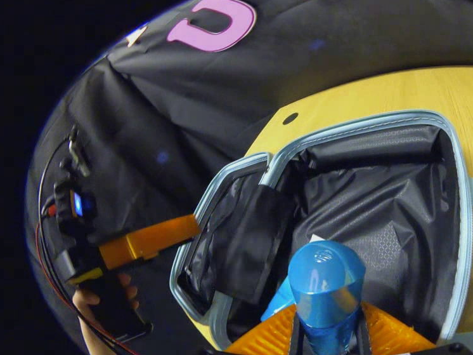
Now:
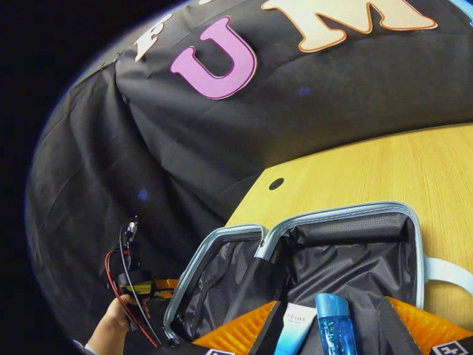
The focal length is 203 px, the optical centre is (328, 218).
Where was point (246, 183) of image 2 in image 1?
[260, 124]
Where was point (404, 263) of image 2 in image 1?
[438, 189]
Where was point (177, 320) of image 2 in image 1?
[185, 273]
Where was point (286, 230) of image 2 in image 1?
[295, 153]
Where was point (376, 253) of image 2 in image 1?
[402, 175]
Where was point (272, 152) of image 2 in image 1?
[285, 92]
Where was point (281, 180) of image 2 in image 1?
[296, 114]
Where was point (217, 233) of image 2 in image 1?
[226, 170]
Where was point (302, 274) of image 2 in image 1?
[313, 204]
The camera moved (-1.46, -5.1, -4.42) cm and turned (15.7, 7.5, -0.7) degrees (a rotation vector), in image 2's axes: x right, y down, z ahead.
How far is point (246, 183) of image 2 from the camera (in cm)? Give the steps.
Same point in image 1: (260, 124)
Lens distortion: too large to triangulate
Estimated depth ≈ 77.6 cm
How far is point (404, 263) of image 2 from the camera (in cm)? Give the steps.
Same point in image 1: (438, 189)
Lens distortion: too large to triangulate
Estimated depth ≈ 25.9 cm
